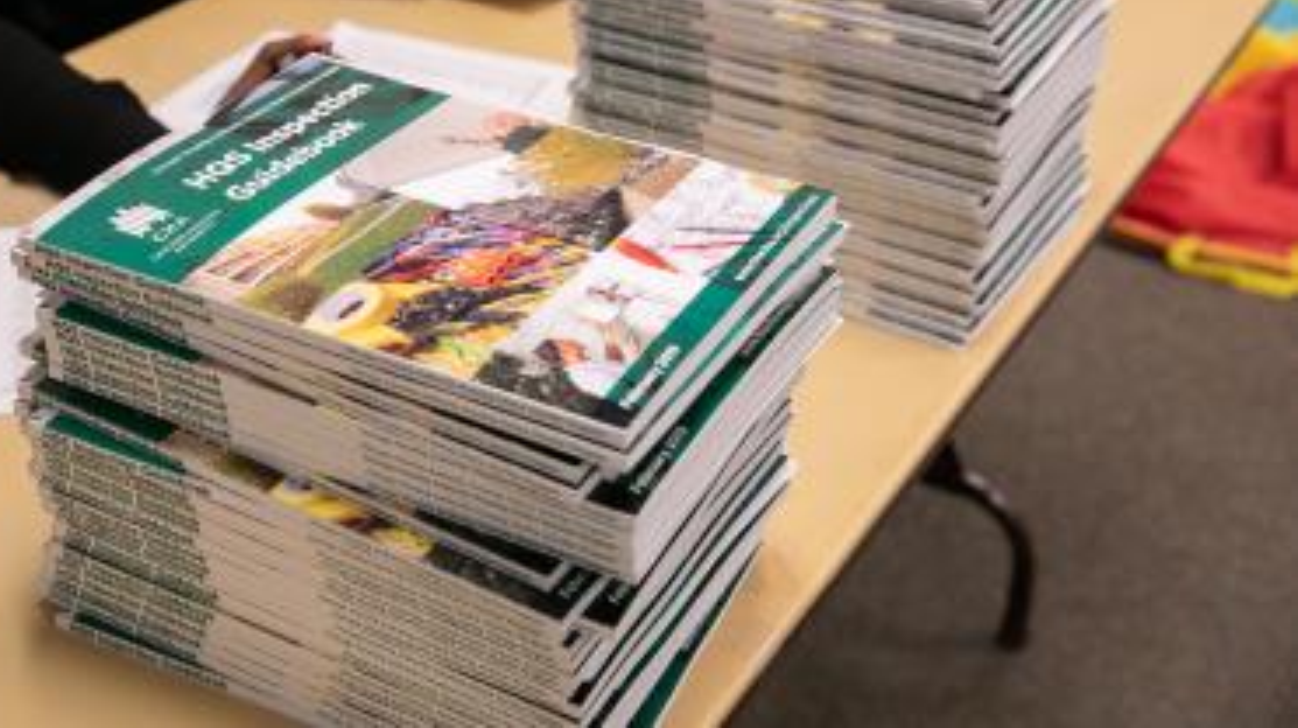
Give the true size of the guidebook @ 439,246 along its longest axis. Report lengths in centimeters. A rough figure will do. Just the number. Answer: 28
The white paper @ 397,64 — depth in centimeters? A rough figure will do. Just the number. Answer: 134
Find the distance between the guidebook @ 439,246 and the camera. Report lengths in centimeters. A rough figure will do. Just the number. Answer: 90
